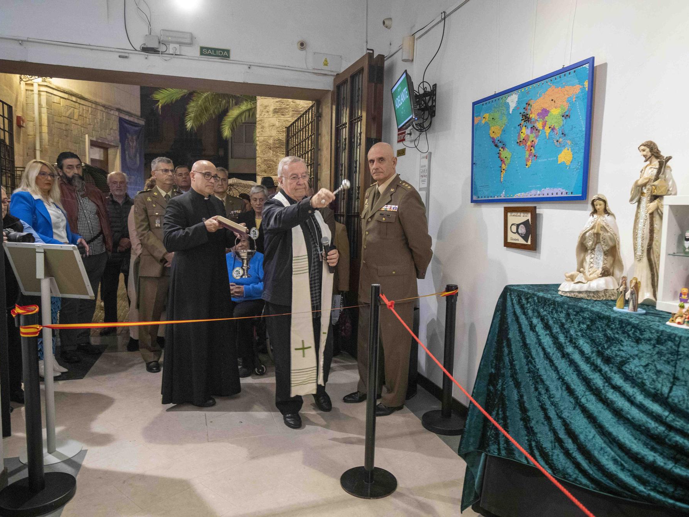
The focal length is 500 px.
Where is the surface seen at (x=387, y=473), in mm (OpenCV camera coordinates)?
(221, 1115, 2585)

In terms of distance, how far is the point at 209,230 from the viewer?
3155 millimetres

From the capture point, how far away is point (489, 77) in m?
3.08

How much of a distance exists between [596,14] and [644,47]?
37cm

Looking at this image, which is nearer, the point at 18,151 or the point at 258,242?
the point at 258,242

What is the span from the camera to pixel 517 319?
85.5 inches

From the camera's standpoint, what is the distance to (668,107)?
6.42ft

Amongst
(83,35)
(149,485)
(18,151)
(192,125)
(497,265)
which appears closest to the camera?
(149,485)

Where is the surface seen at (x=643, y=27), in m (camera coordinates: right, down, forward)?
(1.24, -0.96, 2.06)

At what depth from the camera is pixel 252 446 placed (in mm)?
2897

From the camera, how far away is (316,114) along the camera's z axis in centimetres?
543

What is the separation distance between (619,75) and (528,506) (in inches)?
74.1

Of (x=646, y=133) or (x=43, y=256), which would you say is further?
(x=43, y=256)

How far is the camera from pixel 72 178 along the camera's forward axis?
461cm

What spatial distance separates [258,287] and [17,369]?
5.94ft

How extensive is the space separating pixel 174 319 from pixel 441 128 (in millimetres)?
2315

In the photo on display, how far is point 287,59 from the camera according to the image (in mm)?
4748

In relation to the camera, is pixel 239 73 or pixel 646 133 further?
pixel 239 73

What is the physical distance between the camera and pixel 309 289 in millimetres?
3204

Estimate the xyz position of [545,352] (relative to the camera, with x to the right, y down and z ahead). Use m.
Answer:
(0.81, 0.38, 2.02)

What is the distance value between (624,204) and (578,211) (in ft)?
0.89

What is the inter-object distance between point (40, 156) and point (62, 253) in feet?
25.1

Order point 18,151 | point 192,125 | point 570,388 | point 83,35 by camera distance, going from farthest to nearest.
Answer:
1. point 192,125
2. point 18,151
3. point 83,35
4. point 570,388
